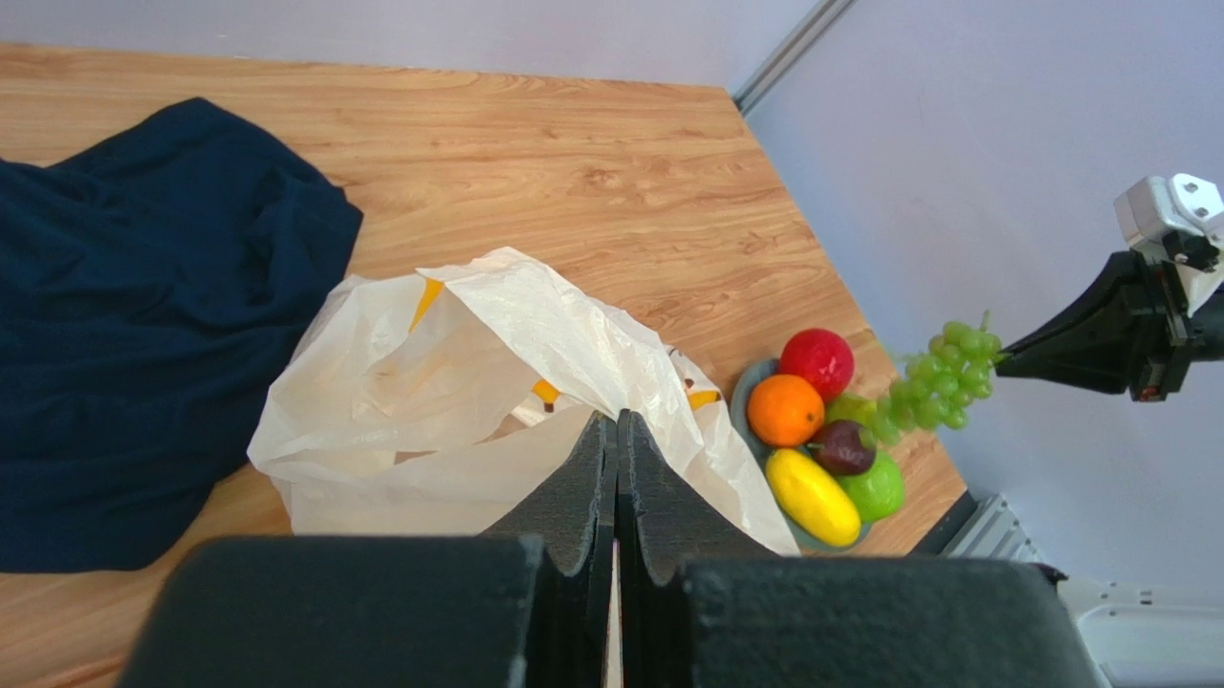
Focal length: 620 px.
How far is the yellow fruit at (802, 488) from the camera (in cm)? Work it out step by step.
Real span ≈ 11.4 cm
Edge pixels: (770, 456), (854, 540)
Span in pixels = √((854 - 770)² + (540 - 456)²) = 119 px
Distance = focal length × real span / span in pixels = 620 × 11.4 / 119 = 59.4 cm
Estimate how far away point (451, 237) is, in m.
0.576
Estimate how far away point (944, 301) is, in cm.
87.8
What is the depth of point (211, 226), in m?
0.450
